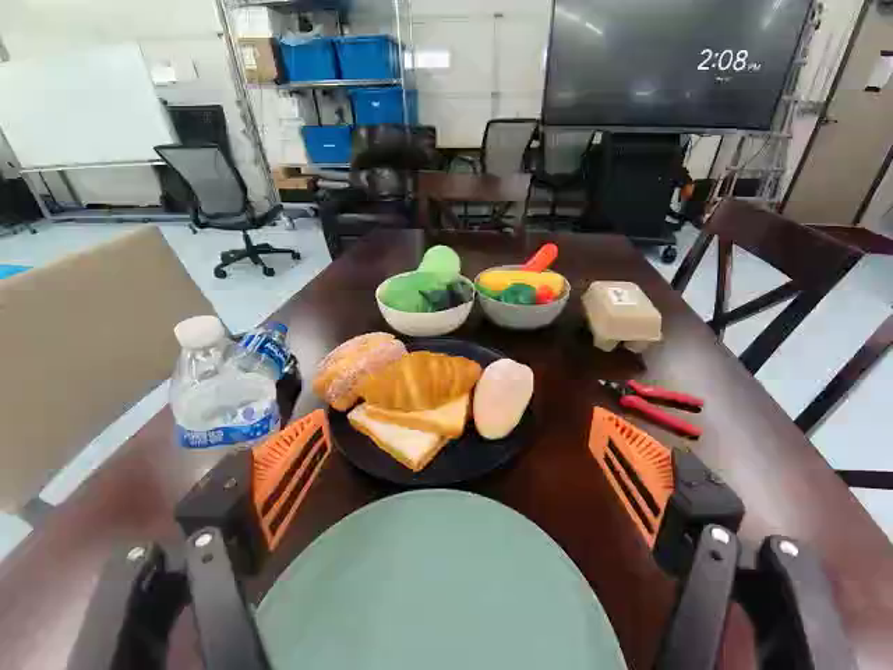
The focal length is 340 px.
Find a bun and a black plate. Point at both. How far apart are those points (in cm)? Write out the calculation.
Bun: pixel (501, 399), depth ≈ 36.8 cm
Black plate: pixel (482, 458), depth ≈ 35.5 cm
Gap across the image ≈ 6.4 cm
Depth gap = 36.8 - 35.5 = 1.3 cm
Total distance = √(gap across the image² + depth gap²) = √(6.4² + 1.3²) = 6.5 cm
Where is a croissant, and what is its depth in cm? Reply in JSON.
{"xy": [424, 377], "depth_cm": 35.4}
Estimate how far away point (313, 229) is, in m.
3.472
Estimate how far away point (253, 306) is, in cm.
212.4
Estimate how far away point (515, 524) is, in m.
0.289
